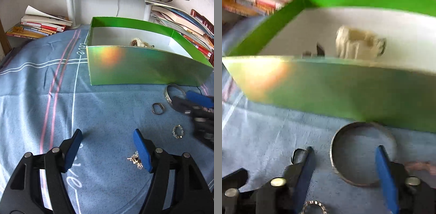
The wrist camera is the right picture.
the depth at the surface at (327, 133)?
16.0 cm
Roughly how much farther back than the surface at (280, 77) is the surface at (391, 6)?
8.3 cm
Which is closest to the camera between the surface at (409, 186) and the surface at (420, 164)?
the surface at (409, 186)
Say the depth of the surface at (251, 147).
16.5 cm
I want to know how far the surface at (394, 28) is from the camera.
24.6 cm
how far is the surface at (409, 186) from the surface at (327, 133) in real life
10.2 cm
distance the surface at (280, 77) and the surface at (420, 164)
14.4 cm
